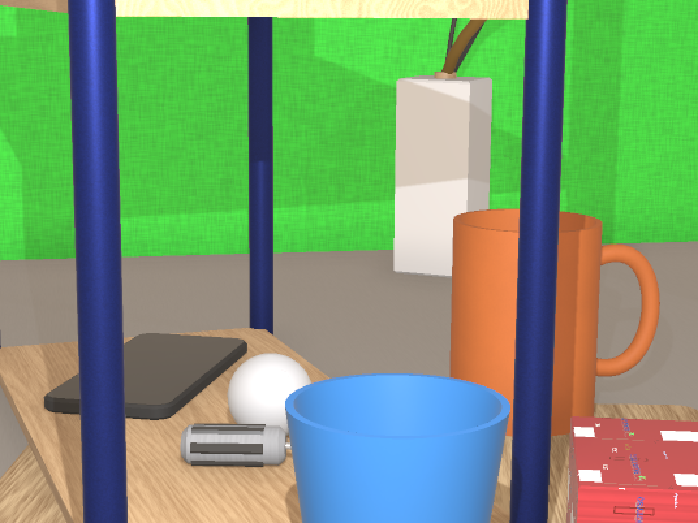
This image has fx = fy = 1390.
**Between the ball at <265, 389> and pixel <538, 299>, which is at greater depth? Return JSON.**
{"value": "ball at <265, 389>"}

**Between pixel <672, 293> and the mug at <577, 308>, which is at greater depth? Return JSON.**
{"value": "pixel <672, 293>"}

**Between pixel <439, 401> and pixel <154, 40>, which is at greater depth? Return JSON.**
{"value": "pixel <154, 40>"}

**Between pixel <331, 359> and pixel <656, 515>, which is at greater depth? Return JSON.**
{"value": "pixel <331, 359>"}

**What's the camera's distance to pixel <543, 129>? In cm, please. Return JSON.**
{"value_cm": 54.5}

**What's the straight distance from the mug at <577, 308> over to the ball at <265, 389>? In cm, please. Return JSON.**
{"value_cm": 17.0}

